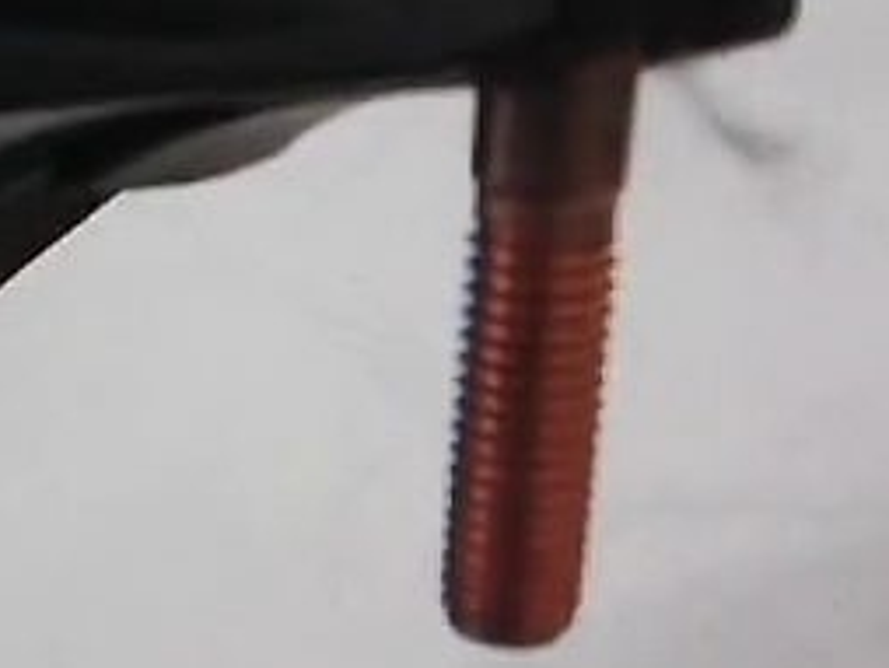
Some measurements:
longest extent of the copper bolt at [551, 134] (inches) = 1.4
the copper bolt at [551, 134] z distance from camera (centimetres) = 9.7
